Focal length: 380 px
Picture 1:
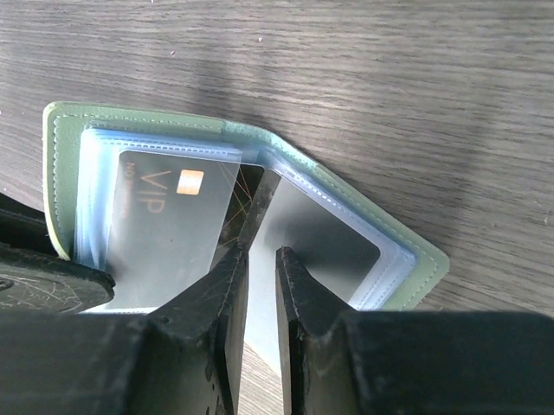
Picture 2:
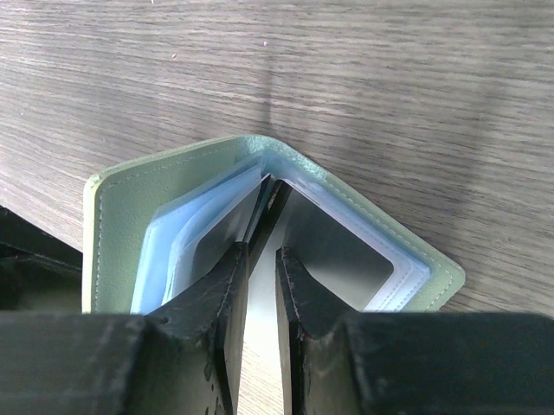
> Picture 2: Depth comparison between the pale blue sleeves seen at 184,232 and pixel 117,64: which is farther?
Pixel 117,64
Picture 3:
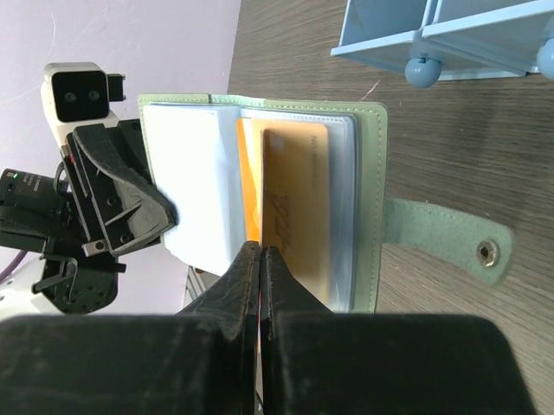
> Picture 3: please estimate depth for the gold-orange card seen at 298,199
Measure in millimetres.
153 mm
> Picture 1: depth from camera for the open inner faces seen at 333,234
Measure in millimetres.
145 mm
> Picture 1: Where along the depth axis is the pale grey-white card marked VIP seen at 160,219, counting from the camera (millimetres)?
136 mm
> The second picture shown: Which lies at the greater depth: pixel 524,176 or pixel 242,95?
Pixel 242,95
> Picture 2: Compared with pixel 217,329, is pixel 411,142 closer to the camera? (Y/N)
N
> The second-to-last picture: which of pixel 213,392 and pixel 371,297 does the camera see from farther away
Pixel 371,297
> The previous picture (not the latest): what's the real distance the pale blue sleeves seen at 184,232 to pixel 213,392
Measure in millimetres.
59 mm
